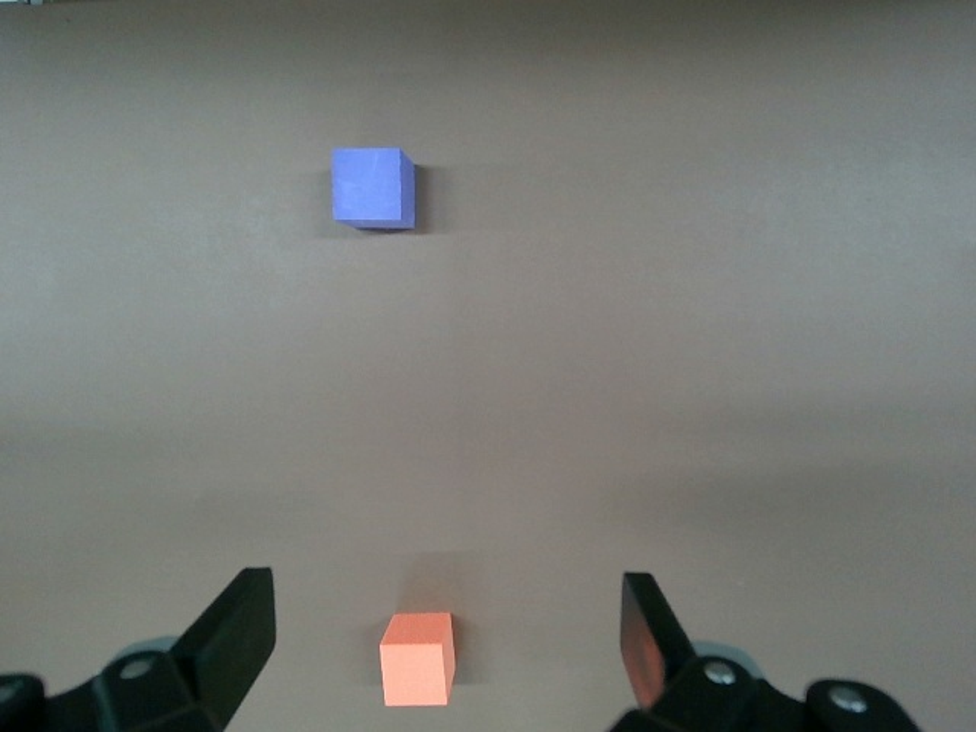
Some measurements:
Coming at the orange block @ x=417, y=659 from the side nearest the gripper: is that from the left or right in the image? right
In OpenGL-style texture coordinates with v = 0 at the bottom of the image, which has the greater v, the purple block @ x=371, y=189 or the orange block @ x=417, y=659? the purple block
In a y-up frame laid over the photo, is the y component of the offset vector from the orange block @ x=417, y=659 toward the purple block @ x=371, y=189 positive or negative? positive
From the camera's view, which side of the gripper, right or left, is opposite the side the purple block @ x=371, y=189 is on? right
